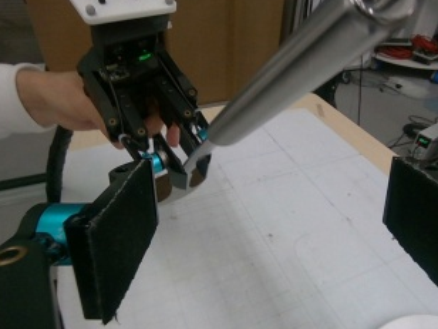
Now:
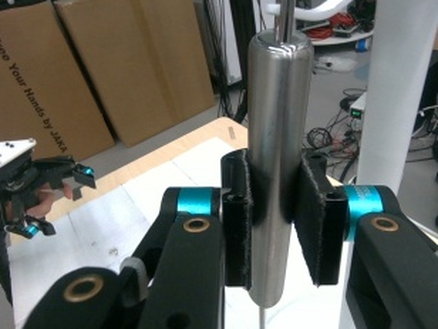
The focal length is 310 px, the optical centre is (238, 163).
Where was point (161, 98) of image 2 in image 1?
[223, 69]
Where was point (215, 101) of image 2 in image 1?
hidden
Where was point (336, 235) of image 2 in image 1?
on the gripper
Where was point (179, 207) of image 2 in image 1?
moved
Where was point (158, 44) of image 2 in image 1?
[238, 13]
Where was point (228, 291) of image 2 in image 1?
[320, 274]
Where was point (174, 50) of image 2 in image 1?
[251, 24]
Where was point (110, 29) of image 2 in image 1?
out of view
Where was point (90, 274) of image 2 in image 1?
on the gripper
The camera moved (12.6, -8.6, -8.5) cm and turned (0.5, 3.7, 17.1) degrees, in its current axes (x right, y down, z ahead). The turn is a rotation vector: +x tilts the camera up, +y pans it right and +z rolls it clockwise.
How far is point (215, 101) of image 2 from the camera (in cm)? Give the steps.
In image 1: hidden, so can't triangulate
Estimated depth ≈ 244.8 cm
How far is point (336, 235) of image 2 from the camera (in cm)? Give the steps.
In image 1: it moves with the camera, so can't triangulate
Estimated depth ≈ 8.0 cm
